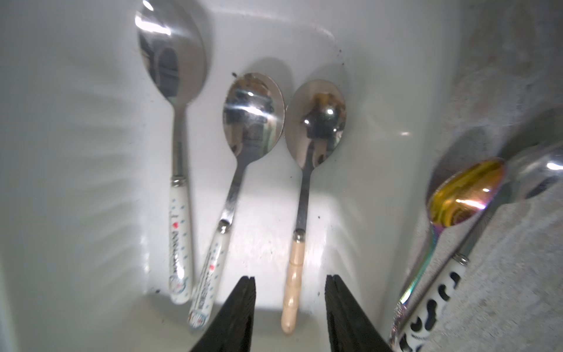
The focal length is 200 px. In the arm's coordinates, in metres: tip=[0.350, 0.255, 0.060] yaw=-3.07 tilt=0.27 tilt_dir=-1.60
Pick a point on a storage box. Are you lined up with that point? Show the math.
Storage box: pixel (76, 137)
Going straight down, the gripper lands at: (283, 233)
Gap right in the picture ≈ -0.100 m
Gap up in the picture ≈ 0.066 m
Picture right, in the arm's axes = (cos(yaw), sin(yaw)) = (cos(-3.07), sin(-3.07)) = (-0.997, -0.072)
Picture up, in the arm's axes = (-sin(yaw), cos(yaw)) = (0.072, -0.997)
Move = gap right × picture right + gap up × picture up = -0.100 × (-0.997, -0.072) + 0.066 × (0.072, -0.997) = (0.104, -0.059) m
Goal = tip + move = (0.350, 0.255) + (0.104, -0.059) = (0.454, 0.196) m
Distance to move = √(0.104² + (-0.059)²) = 0.120 m
Lined up (within 0.02 m)? 0.120 ≥ 0.02, so no
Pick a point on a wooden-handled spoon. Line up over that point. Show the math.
Wooden-handled spoon: pixel (315, 125)
Going straight down, the gripper lands at: (283, 233)
Gap right in the picture ≈ 0.018 m
Gap up in the picture ≈ 0.072 m
Picture right, in the arm's axes = (cos(yaw), sin(yaw)) = (cos(-3.07), sin(-3.07)) = (-0.997, -0.072)
Picture up, in the arm's axes = (-sin(yaw), cos(yaw)) = (0.072, -0.997)
Move = gap right × picture right + gap up × picture up = 0.018 × (-0.997, -0.072) + 0.072 × (0.072, -0.997) = (-0.013, -0.073) m
Goal = tip + move = (0.350, 0.255) + (-0.013, -0.073) = (0.337, 0.182) m
Distance to move = √((-0.013)² + (-0.073)²) = 0.074 m
Lined up to begin with (within 0.02 m)? 0.074 ≥ 0.02, so no
